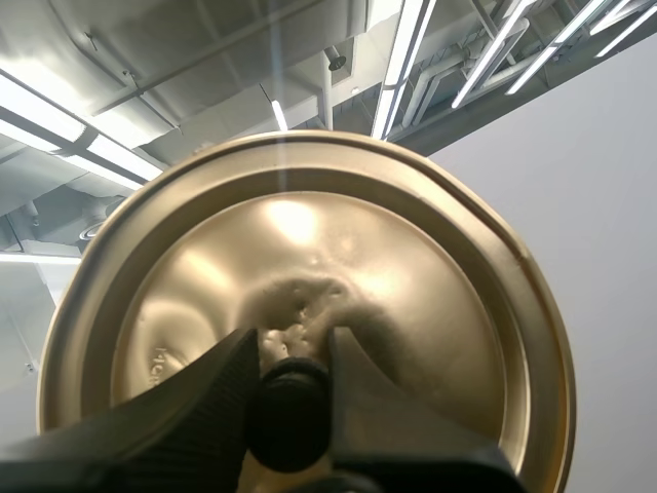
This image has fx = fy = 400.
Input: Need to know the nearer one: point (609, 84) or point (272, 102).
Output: point (609, 84)
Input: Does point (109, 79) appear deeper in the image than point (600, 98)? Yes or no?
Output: yes
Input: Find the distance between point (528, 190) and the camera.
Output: about 32 cm
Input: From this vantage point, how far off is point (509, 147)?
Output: about 33 cm
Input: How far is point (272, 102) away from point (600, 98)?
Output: about 38 cm
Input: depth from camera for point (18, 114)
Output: about 37 cm
